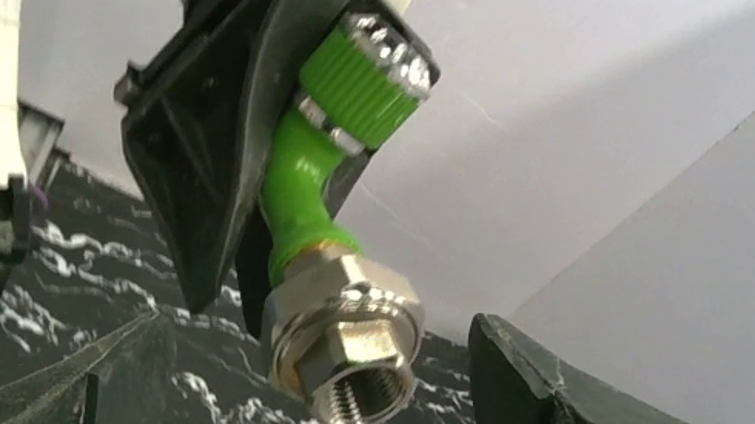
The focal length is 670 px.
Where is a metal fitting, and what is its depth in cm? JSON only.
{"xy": [344, 310], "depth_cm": 15.4}
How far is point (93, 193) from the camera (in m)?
0.79
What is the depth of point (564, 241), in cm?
101.7
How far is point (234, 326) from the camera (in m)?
0.79
